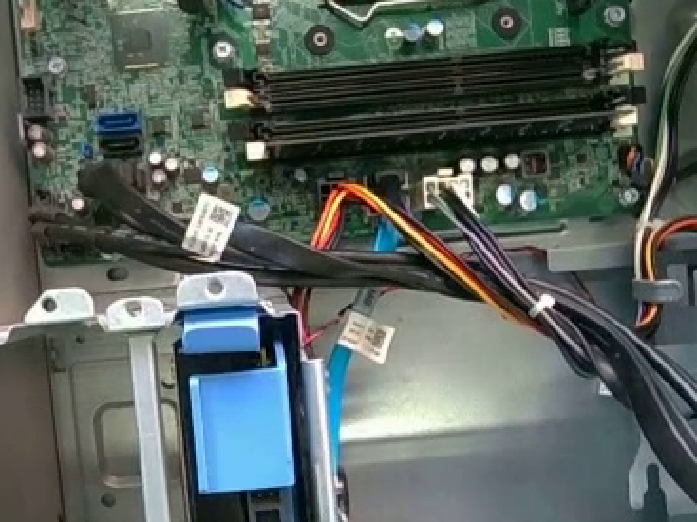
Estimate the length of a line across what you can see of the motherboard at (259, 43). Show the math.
Actual span ≈ 24.3 cm
Edge pixels: (18, 43), (631, 43)
Span in the image = 631 − 18 = 613 px
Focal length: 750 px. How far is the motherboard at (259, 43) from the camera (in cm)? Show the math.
Depth = focal length × actual span / span in the image = 750 × 24.3 / 613 = 29.7 cm
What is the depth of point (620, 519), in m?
0.327
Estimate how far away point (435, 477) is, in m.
0.326
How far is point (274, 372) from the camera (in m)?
0.165
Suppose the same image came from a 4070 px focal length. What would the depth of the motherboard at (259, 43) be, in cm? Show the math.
Depth = focal length × actual span / span in the image = 4070 × 24.3 / 613 = 161.3 cm
